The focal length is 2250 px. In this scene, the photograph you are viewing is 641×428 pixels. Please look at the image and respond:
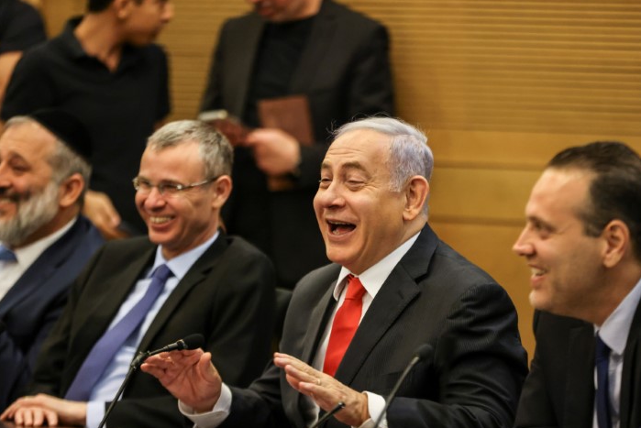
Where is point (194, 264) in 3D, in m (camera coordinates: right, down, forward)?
(-0.41, 0.17, 7.42)

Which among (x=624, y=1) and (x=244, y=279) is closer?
(x=244, y=279)

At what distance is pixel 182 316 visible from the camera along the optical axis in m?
7.14

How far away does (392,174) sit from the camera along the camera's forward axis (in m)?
6.10

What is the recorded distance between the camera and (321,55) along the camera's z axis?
9.57 m

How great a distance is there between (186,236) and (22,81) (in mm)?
2608

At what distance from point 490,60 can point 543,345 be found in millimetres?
4745

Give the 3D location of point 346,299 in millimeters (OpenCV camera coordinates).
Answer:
(70, 233, 6144)

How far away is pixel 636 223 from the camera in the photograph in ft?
16.5

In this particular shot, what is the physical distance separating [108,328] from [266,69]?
2655 millimetres

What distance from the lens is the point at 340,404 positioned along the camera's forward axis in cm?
496

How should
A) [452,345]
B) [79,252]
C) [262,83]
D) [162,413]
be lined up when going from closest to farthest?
[452,345] → [162,413] → [79,252] → [262,83]

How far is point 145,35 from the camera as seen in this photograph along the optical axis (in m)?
10.2

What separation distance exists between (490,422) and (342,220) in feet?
2.71

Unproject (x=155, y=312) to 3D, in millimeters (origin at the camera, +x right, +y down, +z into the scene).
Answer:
(-545, 327, 7416)

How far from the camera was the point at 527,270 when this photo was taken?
32.7 ft

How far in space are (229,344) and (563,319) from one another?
5.70ft

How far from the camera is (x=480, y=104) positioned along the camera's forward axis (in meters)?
10.2

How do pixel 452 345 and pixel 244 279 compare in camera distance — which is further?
pixel 244 279

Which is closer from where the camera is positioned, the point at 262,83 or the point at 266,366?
the point at 266,366

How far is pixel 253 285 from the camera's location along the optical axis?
713 cm

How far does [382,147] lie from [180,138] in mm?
1611

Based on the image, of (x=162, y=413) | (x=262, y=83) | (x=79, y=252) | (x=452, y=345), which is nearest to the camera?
(x=452, y=345)
